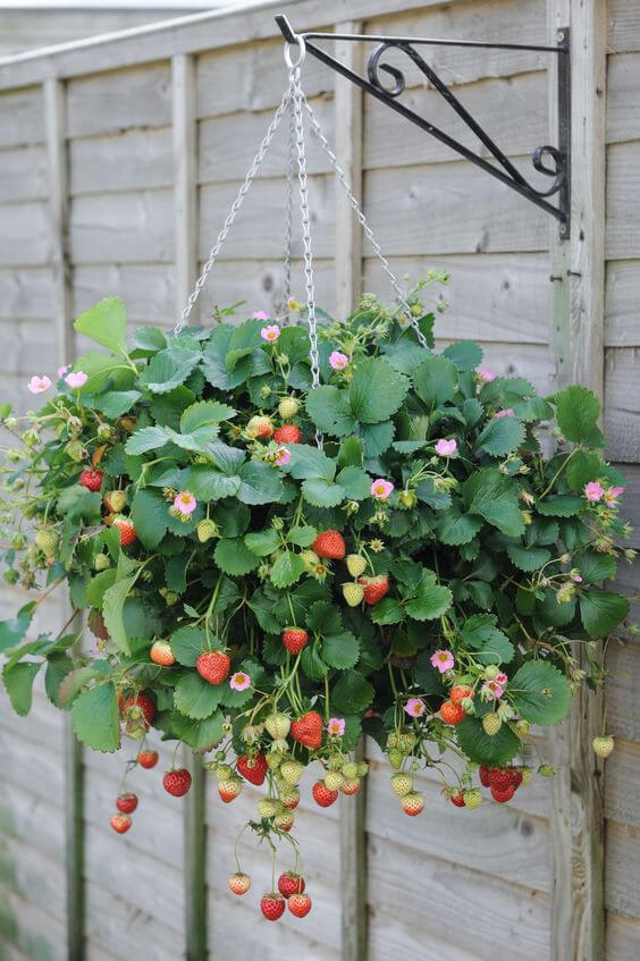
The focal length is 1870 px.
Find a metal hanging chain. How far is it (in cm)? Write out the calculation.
Location: (235, 207)
Edge pixels: (176, 334), (289, 77)
Size in the image = √((289 - 176)² + (334 - 77)²) = 281 px
Physical size ≈ 27.0 cm
Depth = focal length × physical size / size in the image = 1870 × 27.0 / 281 = 179.7 cm
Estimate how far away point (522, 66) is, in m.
2.012
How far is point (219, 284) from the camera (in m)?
2.490
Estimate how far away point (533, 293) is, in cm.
204.9
